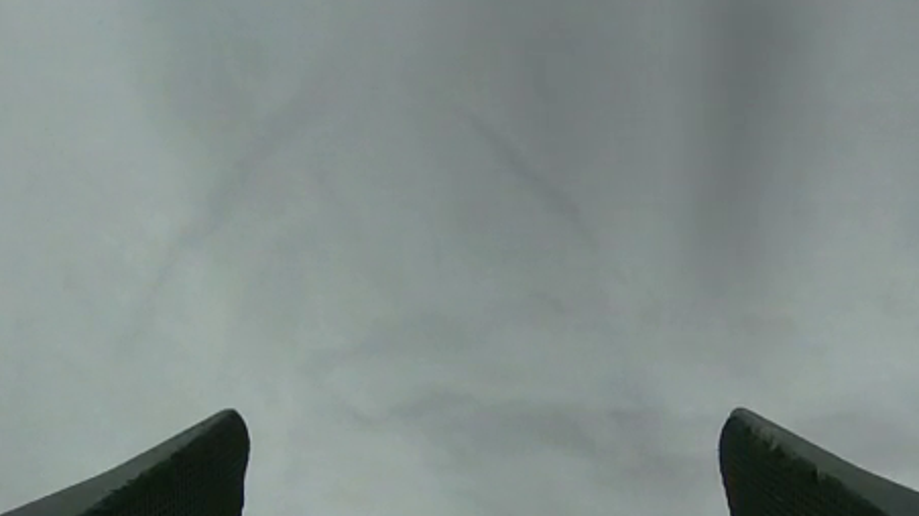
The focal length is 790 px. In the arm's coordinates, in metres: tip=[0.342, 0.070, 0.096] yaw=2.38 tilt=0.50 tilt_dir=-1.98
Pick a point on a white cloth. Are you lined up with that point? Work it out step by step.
White cloth: pixel (480, 167)
Going straight down, the gripper lands at: (538, 296)
Gap right in the picture ≈ -0.015 m
Gap up in the picture ≈ 0.035 m
Picture right, in the arm's axes = (cos(yaw), sin(yaw)) = (cos(2.38), sin(2.38)) = (-0.724, 0.690)
Picture up, in the arm's axes = (-sin(yaw), cos(yaw)) = (-0.690, -0.724)
Move = gap right * picture right + gap up * picture up = -0.015 * (-0.724, 0.690) + 0.035 * (-0.690, -0.724) = (-0.013, -0.036) m
Target = tip + move = (0.342, 0.070) + (-0.013, -0.036) = (0.329, 0.034) m
Length of the move = sqrt((-0.013)^2 + (-0.036)^2) = 0.038 m
Lined up (within 0.02 m)? 0.038 >= 0.02, so no
